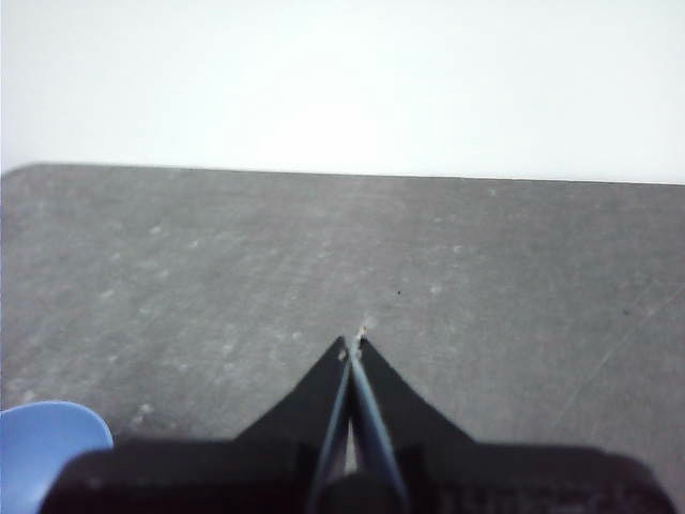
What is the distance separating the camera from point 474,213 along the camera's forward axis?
26.28 inches

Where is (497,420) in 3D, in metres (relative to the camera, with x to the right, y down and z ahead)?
(0.120, 0.135, 0.398)

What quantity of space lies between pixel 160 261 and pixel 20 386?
21.2cm

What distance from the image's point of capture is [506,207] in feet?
2.212

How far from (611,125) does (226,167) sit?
61.8 cm

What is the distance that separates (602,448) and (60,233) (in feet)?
2.399

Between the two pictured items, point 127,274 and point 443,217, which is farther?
point 443,217

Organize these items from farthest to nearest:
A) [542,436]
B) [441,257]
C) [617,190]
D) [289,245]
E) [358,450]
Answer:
[617,190]
[289,245]
[441,257]
[542,436]
[358,450]

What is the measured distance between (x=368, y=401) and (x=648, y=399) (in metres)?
0.402

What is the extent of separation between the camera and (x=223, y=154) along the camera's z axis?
2.801 feet

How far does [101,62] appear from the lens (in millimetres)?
809

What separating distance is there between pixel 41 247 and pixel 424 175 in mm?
579

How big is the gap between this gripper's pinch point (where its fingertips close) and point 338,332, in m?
0.369

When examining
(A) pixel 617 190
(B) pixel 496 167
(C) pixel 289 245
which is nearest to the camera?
(C) pixel 289 245

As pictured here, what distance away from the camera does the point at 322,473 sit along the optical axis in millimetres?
82

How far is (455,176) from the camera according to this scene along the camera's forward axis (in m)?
0.772

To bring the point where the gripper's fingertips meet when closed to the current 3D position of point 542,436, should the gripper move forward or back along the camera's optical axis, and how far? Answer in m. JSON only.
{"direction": "forward", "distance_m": 0.248}

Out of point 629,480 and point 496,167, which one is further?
point 496,167

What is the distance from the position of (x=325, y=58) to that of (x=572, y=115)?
0.364m

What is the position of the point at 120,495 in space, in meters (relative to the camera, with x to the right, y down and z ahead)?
(-0.025, 0.026, 0.053)

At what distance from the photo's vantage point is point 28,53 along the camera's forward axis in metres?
0.827

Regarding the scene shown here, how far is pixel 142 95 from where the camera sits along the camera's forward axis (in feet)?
2.708

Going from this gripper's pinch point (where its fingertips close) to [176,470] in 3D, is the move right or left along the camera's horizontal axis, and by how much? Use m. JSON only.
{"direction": "left", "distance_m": 0.019}

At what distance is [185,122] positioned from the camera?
83.5cm

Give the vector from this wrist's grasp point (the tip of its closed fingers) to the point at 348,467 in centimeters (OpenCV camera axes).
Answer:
(-0.2, 12.8, 21.9)

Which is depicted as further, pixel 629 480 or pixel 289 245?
pixel 289 245

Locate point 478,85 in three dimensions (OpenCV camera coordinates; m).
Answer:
(0.183, -0.244, 0.692)
